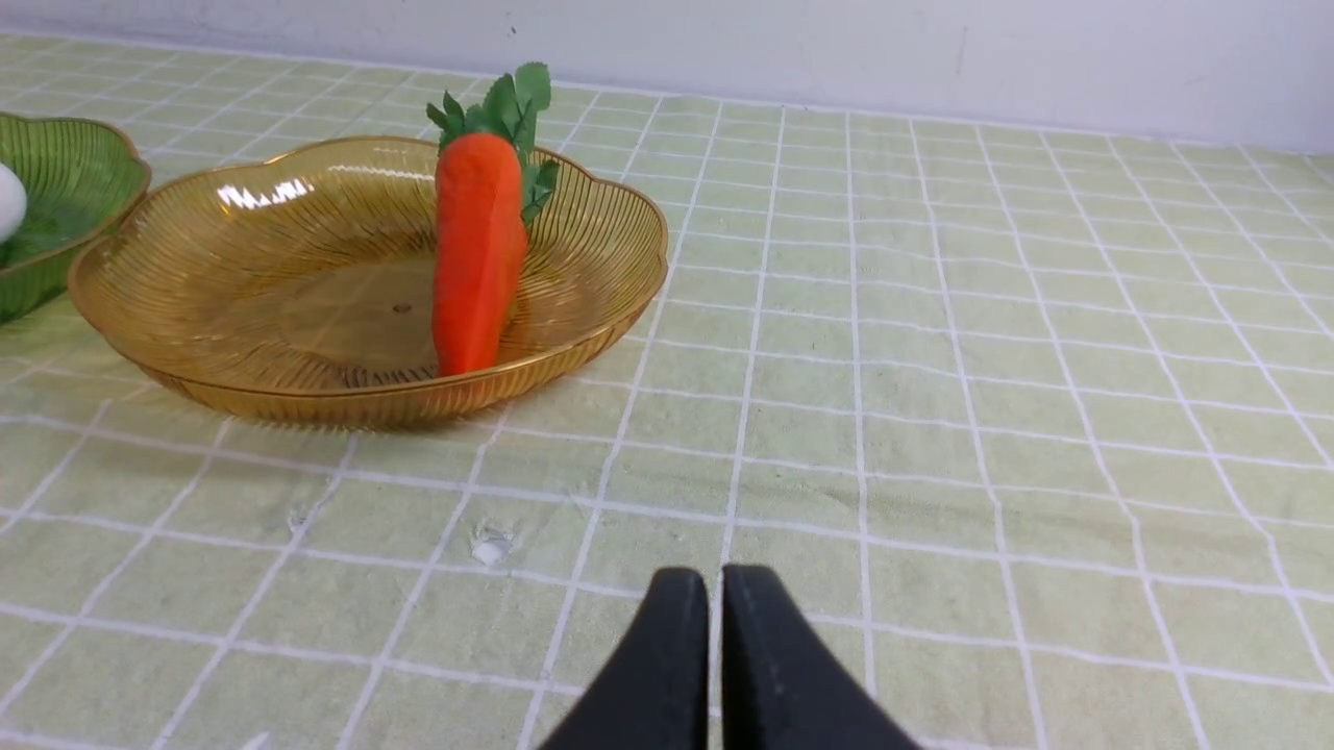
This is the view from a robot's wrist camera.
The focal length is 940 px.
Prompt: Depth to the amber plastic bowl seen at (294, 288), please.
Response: The camera is 18.1 in from the amber plastic bowl seen at (294, 288).

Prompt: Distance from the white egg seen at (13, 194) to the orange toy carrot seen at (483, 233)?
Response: Looks like 9.9 in.

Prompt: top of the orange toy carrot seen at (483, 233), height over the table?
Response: Its top is 3.0 in up.

